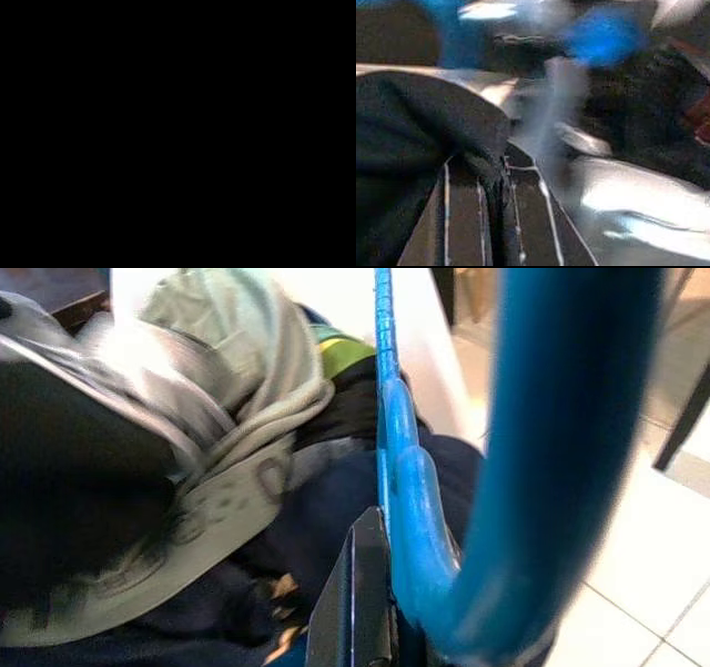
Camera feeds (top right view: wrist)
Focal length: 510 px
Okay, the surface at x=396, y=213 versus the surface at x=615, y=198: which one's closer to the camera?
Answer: The surface at x=396, y=213
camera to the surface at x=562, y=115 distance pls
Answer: ~6.2 in
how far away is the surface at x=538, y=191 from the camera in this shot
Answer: ~3.3 in
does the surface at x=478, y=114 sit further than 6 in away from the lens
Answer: Nope
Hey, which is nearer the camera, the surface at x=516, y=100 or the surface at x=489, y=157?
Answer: The surface at x=489, y=157
